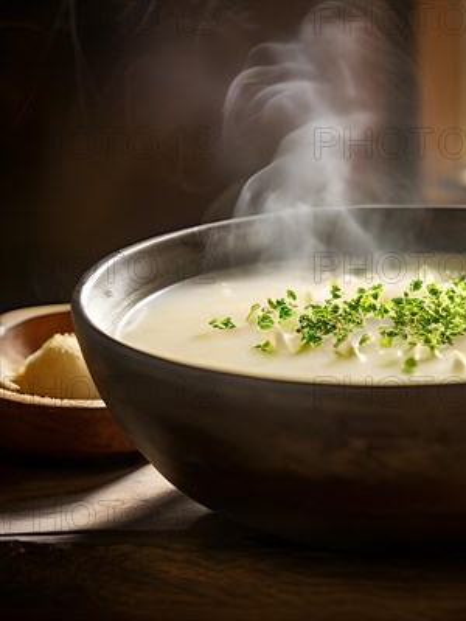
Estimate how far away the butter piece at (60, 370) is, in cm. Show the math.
Edge pixels: (10, 379), (93, 379)
Physical size ≈ 2.6 cm
Size in the image = 93 - 10 = 83 px
Focal length ≈ 2550 px
Distance = focal length * physical size / size in the image = 2550 * 2.6 / 83 = 79.9 cm
